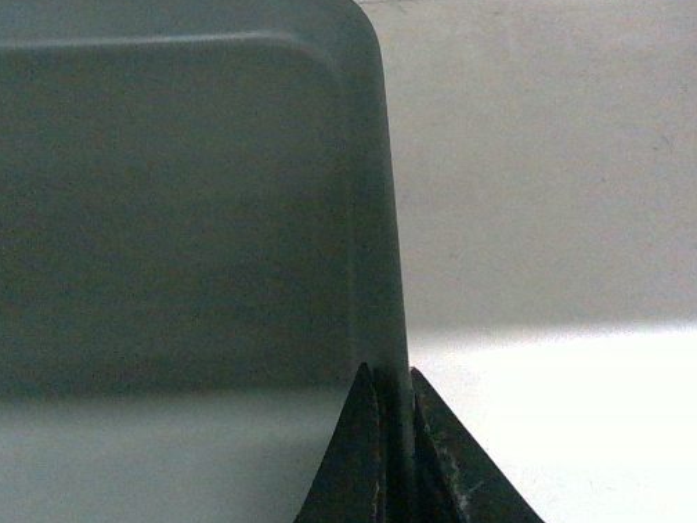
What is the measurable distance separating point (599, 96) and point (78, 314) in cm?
26.2

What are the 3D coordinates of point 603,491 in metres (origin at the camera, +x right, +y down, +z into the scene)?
(0.081, 0.074, 0.179)

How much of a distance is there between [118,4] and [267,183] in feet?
0.228

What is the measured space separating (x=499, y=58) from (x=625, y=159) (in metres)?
0.087

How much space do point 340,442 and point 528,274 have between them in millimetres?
165

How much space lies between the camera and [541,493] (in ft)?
0.588

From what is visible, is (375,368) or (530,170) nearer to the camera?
(375,368)

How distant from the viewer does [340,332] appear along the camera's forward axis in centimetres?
11.2

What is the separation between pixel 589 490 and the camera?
17.9 centimetres

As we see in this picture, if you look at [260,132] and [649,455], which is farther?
[649,455]

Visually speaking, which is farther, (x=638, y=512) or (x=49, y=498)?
(x=638, y=512)

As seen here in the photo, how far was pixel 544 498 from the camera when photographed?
0.585 ft

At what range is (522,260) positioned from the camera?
228 millimetres

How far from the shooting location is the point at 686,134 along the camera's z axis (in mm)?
262

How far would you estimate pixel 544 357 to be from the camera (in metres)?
0.205

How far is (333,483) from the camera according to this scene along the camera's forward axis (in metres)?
0.071

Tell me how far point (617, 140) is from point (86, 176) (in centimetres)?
23.2

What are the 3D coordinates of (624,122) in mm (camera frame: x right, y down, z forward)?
(132, -67, 268)

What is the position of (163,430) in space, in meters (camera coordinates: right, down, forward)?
(-0.035, 0.032, 0.104)

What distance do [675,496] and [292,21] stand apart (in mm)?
186

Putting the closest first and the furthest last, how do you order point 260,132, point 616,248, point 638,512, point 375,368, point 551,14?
point 375,368 < point 260,132 < point 638,512 < point 616,248 < point 551,14

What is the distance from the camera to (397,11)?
31.9 centimetres

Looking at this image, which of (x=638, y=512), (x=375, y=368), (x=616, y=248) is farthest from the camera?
(x=616, y=248)
